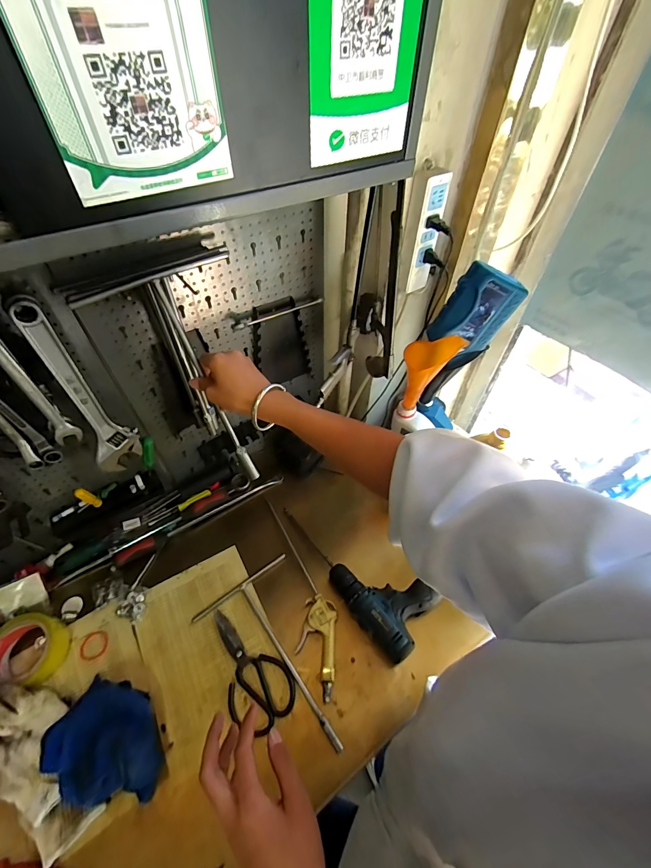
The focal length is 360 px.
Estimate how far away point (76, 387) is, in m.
0.49
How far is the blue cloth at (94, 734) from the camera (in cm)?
52.8
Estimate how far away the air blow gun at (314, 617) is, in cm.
68.9
